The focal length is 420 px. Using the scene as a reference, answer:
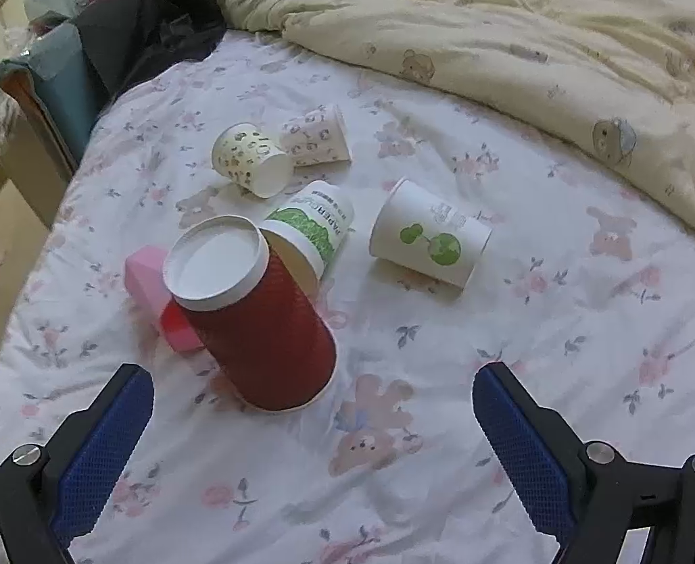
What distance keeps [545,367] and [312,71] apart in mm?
575

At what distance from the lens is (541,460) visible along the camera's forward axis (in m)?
0.077

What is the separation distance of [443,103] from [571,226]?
24.4 cm

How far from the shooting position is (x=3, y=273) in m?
1.191

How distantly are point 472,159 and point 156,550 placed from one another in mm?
440

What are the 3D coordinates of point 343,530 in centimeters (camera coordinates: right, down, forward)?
(0.1, 14.7, 21.5)

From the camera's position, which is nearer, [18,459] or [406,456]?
[18,459]

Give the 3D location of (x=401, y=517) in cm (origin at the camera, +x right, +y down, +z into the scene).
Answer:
(3.4, 13.9, 21.7)

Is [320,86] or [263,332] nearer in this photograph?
[263,332]

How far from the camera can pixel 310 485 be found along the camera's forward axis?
23.9cm

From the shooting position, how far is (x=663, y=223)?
0.308 metres

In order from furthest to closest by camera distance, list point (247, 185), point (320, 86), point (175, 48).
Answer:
point (175, 48) > point (320, 86) > point (247, 185)

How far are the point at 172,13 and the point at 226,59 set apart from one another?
447 mm

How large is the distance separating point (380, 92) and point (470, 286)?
13.72 inches

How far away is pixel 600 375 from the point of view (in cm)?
24.5

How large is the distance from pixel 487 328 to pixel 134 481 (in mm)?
280

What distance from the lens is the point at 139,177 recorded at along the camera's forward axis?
0.485 m

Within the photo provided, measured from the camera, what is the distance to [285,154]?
0.414 m

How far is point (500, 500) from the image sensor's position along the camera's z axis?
211 mm

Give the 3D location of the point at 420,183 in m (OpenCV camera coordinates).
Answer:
(0.076, -0.101, 0.417)

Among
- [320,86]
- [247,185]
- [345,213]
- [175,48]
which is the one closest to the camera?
[345,213]

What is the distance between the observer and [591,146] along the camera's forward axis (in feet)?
1.182

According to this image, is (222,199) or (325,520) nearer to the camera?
(325,520)
